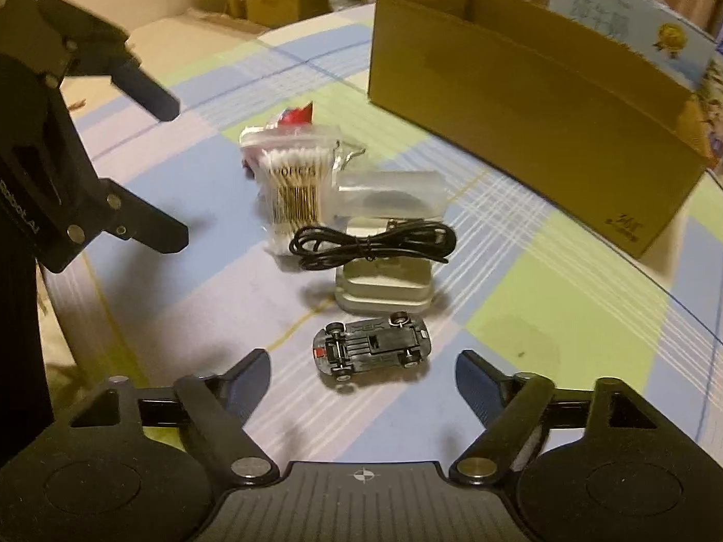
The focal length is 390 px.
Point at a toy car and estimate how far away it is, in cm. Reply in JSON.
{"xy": [345, 350], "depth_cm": 21.0}
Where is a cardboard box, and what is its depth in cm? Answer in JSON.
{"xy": [551, 101], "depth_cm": 26.7}
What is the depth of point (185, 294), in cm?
24.1
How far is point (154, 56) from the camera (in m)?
1.063
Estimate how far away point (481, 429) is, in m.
0.205
